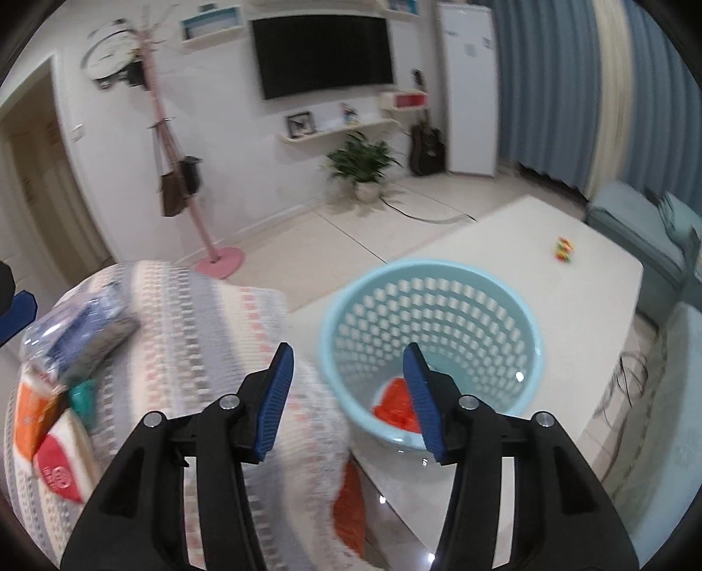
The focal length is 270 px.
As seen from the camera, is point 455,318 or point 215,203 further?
point 215,203

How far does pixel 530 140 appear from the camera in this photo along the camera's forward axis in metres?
1.830

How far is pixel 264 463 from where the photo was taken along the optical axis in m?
0.154

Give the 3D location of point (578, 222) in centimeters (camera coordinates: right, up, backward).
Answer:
(100.2, 27.6, -84.9)

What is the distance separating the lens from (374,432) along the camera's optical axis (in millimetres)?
224

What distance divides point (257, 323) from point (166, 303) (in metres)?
0.120

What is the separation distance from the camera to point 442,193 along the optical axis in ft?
6.617

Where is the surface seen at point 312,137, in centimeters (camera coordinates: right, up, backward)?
(-26.4, 100.2, -162.7)

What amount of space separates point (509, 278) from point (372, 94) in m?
1.863

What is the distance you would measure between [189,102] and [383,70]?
1428 mm

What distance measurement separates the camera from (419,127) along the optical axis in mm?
2078

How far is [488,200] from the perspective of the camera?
186.3 centimetres

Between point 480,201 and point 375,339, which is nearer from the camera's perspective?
point 375,339

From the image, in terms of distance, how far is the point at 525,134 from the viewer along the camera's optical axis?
6.070 feet

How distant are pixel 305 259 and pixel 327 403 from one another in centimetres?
138.6

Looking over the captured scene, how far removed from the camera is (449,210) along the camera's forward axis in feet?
5.943

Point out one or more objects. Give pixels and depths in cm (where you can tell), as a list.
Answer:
- orange-red wrapper (395, 404): 41.6 cm
- white low table (527, 246): 77.4 cm
- red packet (62, 470)
- pink coat stand (220, 259): 166.7 cm
- light blue perforated basket (430, 308): 42.9 cm
- patterned round table (211, 334): 22.5 cm
